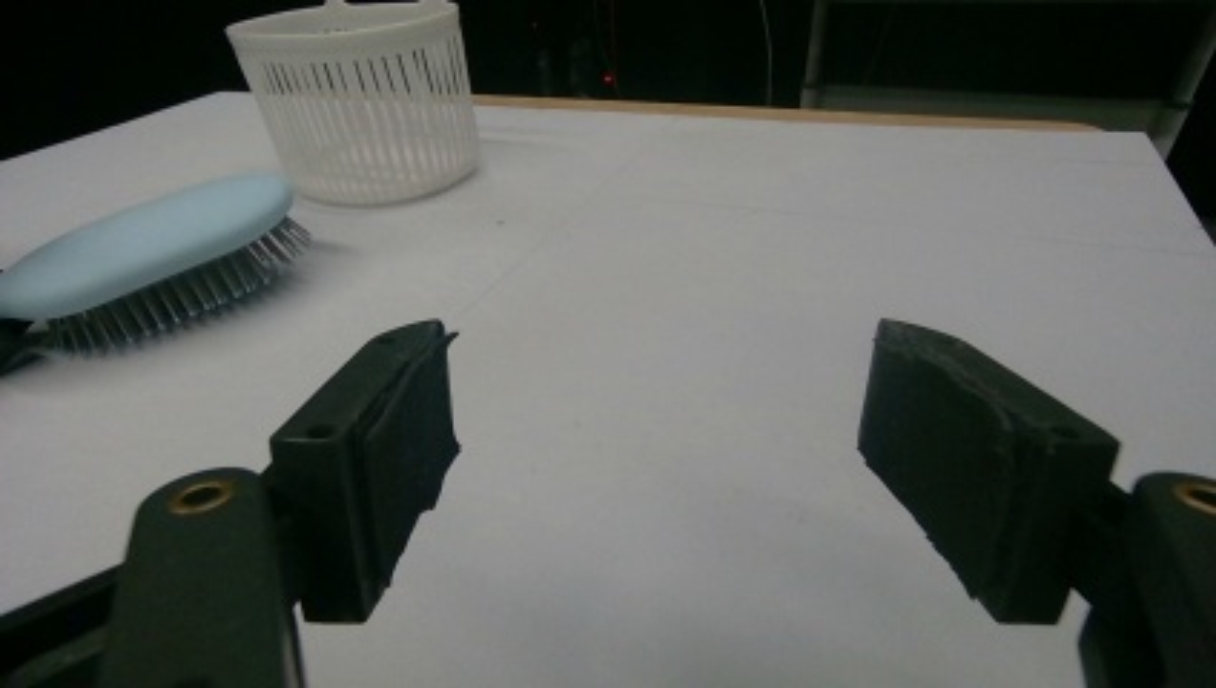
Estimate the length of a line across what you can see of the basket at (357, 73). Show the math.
Real size ≈ 11.7 cm
Opposite edges: (261, 117), (467, 84)
Size in the image = √((467 - 261)² + (117 - 84)²) = 209 px
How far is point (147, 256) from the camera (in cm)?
24.6
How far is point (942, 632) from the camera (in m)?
0.138
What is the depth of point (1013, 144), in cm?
36.6
